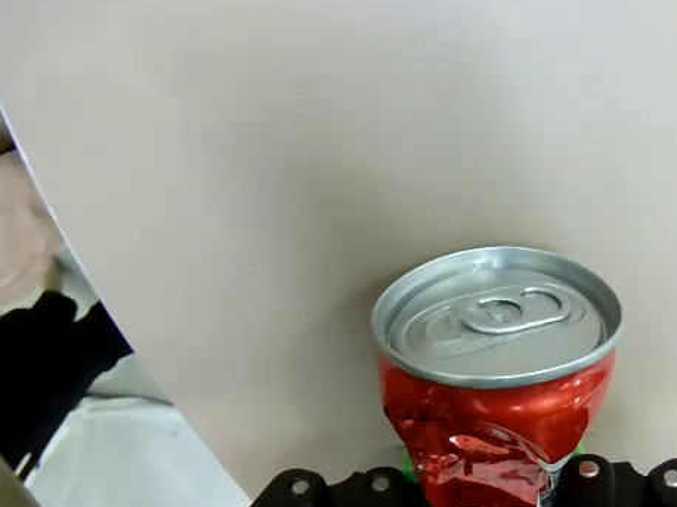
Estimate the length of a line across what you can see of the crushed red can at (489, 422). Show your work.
Real span ≈ 4.4 cm
Edges: (390, 422), (590, 422)
Span in the image = 590 − 390 = 200 px
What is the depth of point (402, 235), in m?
0.133
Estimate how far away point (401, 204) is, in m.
0.130
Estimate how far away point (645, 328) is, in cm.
14.6
